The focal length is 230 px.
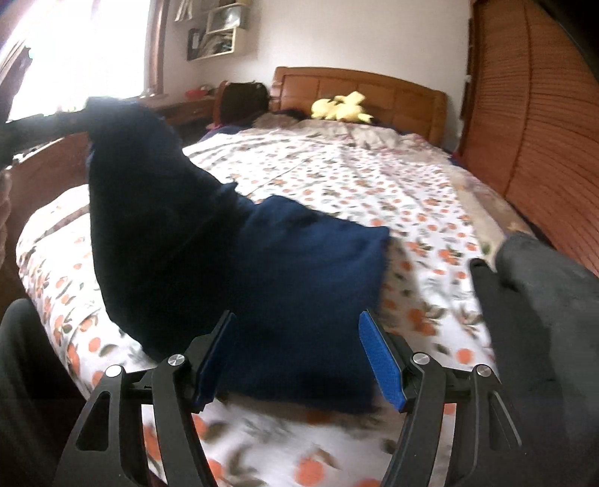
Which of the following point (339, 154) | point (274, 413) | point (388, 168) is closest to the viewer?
point (274, 413)

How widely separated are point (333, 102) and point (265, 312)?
1.816m

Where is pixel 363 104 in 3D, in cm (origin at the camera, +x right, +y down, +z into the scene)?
(52.8, -115.3, 160.5)

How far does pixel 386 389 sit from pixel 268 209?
1.133ft

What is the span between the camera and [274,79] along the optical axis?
1733 mm

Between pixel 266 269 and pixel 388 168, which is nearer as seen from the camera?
pixel 266 269

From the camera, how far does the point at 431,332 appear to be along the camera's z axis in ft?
0.749

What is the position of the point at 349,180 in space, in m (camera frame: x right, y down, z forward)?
(0.142, -0.180, 0.633)

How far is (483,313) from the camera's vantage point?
218mm

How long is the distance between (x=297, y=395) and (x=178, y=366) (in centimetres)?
11.5

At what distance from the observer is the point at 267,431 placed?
131mm

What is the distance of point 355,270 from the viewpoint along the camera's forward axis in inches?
10.41

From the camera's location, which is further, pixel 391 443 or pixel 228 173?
pixel 228 173

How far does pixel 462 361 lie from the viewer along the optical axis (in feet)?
0.601

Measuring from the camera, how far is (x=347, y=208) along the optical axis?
1.586 ft

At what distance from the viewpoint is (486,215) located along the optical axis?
45.6 cm

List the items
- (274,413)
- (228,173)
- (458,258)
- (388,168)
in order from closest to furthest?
(274,413)
(458,258)
(228,173)
(388,168)

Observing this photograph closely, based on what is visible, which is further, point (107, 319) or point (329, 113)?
point (329, 113)

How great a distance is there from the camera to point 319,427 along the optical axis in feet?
0.430

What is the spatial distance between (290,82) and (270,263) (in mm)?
2056

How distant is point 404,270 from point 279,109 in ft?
6.480

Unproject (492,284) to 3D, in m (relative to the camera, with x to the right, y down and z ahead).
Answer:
(0.245, 0.048, 0.215)

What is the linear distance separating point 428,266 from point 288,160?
605 mm
